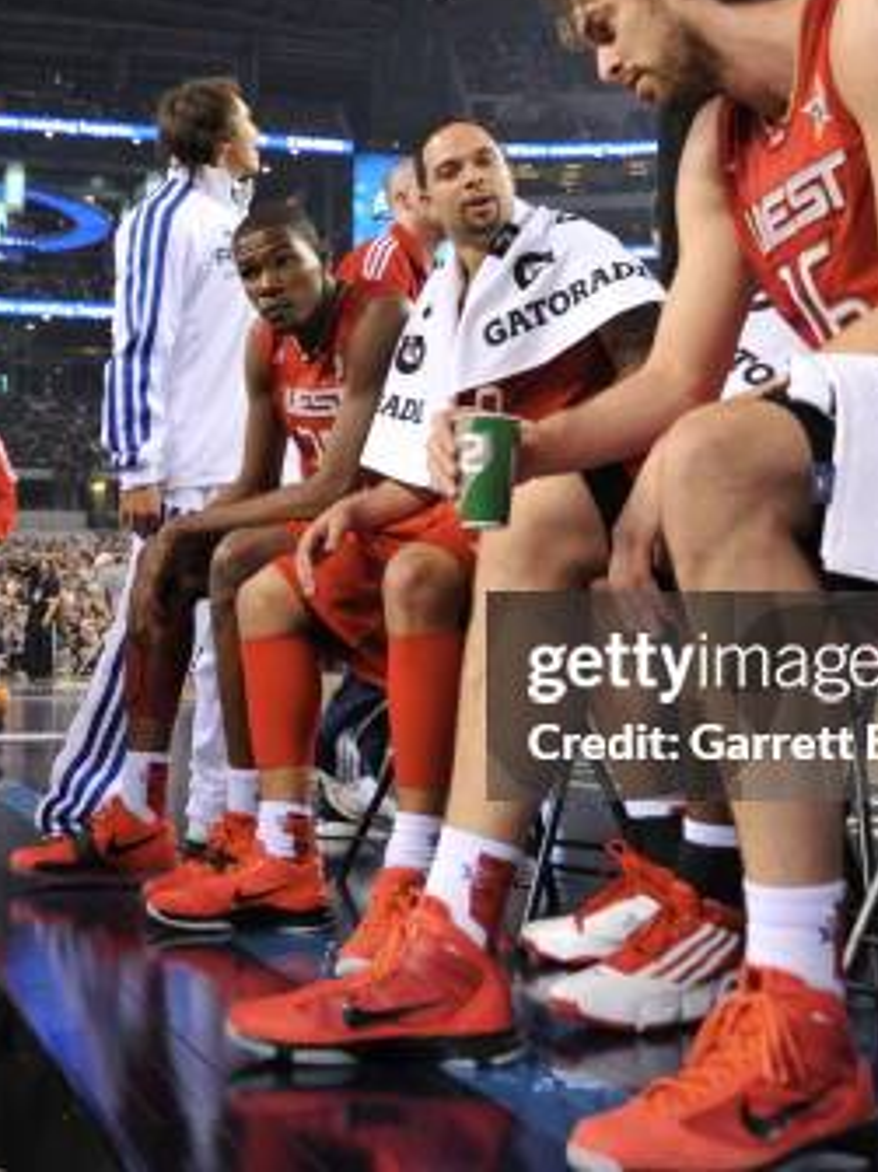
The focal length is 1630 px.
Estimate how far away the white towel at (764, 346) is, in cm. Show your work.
Edge pixels: (763, 294), (732, 398)
True size ~ 17.8 cm
Apparent size = sqrt((763 - 732)**2 + (398 - 294)**2) = 109 px
Distance = focal length * true size / apparent size = 1630 * 17.8 / 109 = 266.2 cm
